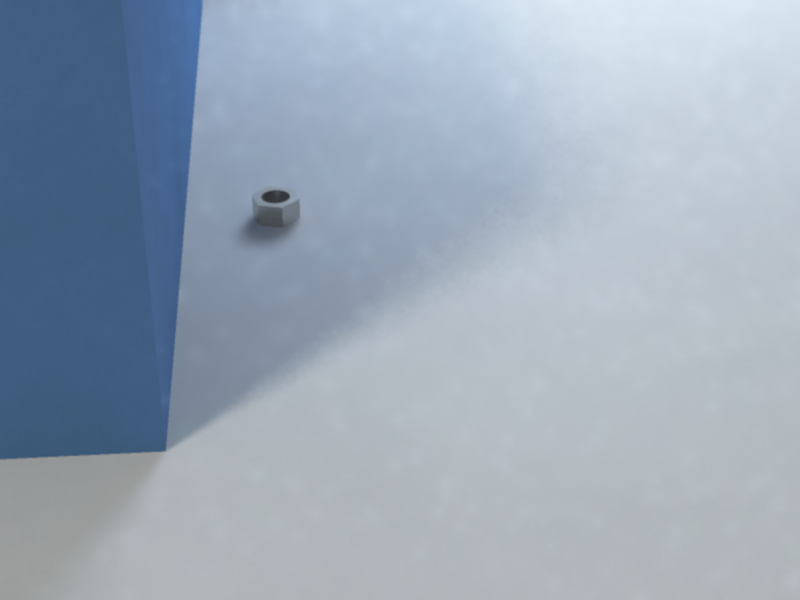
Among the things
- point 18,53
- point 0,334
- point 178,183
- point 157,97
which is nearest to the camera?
point 18,53

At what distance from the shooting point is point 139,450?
0.36 meters

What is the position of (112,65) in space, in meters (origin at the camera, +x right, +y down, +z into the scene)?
(-0.058, -0.048, 0.308)

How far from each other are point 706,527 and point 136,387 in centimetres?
13.3

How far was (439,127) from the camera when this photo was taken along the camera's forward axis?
1.685 feet

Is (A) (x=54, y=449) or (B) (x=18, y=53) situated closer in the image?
(B) (x=18, y=53)

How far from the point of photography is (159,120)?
380 mm

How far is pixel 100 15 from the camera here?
302 millimetres

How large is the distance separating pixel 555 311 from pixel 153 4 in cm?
13.4

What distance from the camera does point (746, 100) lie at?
1.748 feet

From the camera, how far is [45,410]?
350 mm

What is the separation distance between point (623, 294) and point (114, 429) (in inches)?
5.83

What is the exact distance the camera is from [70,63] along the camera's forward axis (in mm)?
307

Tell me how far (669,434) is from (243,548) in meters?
0.11

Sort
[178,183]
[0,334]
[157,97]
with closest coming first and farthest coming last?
[0,334]
[157,97]
[178,183]

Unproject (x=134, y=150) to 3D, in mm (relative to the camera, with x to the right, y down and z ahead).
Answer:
(-56, -31, 318)

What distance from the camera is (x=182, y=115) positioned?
46.6 cm

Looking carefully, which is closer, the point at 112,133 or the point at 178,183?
the point at 112,133

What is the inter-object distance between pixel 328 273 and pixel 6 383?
4.44 inches

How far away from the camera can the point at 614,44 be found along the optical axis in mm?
577

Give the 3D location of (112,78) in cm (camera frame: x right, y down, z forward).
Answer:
(-5.9, -4.5, 30.9)

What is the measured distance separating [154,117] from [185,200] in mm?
98
